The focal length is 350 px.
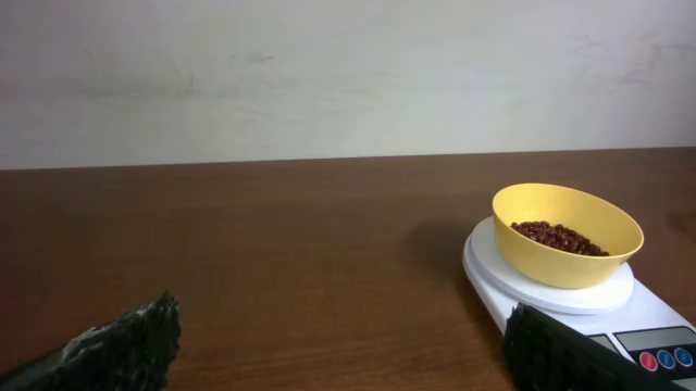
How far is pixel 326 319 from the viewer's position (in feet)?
1.036

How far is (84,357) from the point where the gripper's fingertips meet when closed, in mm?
57

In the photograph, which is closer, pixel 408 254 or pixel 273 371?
pixel 273 371

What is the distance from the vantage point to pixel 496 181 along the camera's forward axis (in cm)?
56.5

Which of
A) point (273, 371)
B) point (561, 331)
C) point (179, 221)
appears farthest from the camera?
point (179, 221)

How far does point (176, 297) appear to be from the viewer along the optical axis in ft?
1.106

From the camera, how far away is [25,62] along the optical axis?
0.502 m

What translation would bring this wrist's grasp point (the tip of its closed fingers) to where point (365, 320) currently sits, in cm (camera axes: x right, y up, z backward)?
(1.7, -7.8, -22.0)

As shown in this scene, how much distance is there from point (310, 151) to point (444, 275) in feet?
1.121

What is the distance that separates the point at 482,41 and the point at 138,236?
574mm

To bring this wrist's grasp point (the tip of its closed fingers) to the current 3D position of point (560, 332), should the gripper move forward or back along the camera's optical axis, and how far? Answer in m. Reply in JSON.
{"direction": "back", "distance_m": 0.018}

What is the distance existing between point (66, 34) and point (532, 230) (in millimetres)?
655

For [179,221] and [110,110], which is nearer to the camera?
[179,221]

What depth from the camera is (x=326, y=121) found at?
0.599 meters

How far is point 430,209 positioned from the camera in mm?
487

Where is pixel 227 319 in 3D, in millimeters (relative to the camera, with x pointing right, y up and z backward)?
(-108, -111, -314)

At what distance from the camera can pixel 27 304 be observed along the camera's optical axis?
32.5 cm

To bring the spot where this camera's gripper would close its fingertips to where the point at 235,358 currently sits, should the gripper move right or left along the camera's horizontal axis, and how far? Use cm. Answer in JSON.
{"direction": "left", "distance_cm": 8.9}

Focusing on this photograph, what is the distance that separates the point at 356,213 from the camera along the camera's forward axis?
47.5cm

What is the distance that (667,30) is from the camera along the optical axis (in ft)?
1.961

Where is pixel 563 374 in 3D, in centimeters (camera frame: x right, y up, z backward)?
(4.7, -3.9, -7.6)

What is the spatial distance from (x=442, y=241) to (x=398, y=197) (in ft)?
0.379

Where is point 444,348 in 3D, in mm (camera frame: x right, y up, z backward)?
(79, -126, -291)

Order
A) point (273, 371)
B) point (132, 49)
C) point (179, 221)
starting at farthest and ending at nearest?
point (132, 49) → point (179, 221) → point (273, 371)

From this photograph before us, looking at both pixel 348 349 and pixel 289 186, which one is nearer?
pixel 348 349

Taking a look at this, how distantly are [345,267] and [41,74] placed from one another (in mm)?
531

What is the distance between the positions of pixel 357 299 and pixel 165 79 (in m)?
0.445
